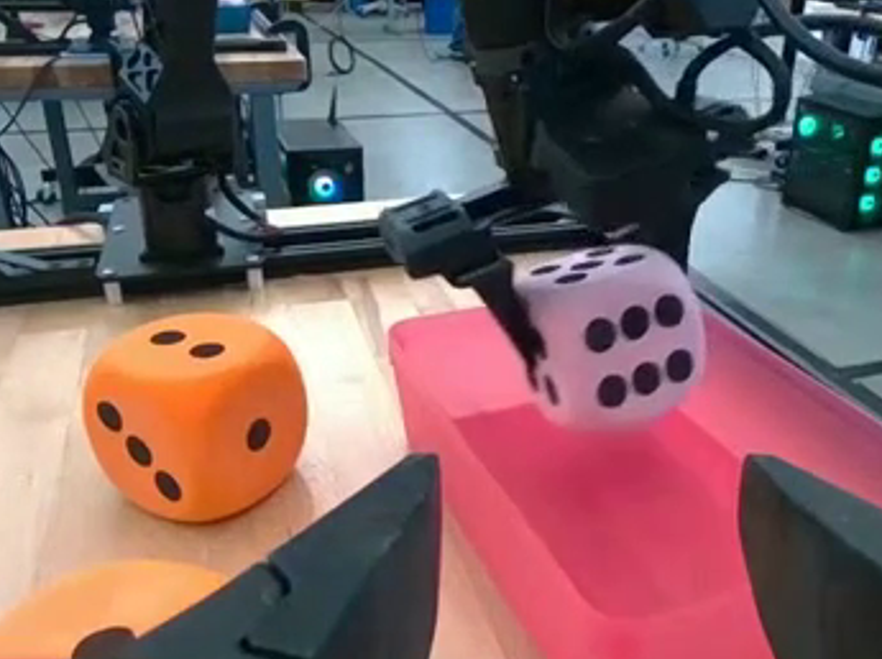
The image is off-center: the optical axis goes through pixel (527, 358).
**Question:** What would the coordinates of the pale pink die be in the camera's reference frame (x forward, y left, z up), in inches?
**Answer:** (15.0, -1.6, 0.3)

